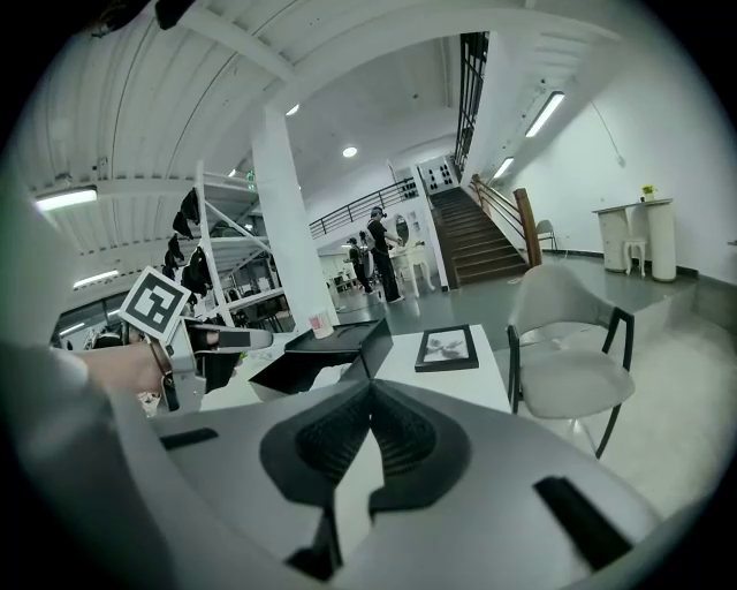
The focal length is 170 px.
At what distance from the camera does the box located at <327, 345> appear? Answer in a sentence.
The box located at <327, 345> has a depth from the camera of 38.2cm.
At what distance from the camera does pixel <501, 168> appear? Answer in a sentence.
Pixel <501, 168> has a depth from the camera of 311.4cm.
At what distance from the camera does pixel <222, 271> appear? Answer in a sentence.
Pixel <222, 271> has a depth from the camera of 160.7cm.
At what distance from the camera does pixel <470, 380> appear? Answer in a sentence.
Pixel <470, 380> has a depth from the camera of 23.9cm.
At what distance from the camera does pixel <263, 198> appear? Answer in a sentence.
Pixel <263, 198> has a depth from the camera of 109.3cm.
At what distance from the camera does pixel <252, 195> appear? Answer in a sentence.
Pixel <252, 195> has a depth from the camera of 119.7cm.
